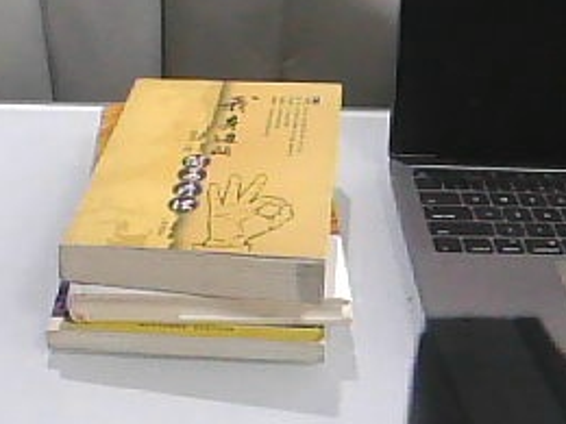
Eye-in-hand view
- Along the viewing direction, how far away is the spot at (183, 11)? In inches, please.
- Approx. 43.4 inches
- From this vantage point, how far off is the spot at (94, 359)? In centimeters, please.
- Approx. 59.2 centimeters
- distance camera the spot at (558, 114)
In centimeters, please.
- Approx. 77.2 centimeters
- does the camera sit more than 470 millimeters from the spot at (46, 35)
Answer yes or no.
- Yes
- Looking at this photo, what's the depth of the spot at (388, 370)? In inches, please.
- Approx. 23.6 inches
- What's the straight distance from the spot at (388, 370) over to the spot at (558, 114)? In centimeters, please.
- Approx. 26.9 centimeters
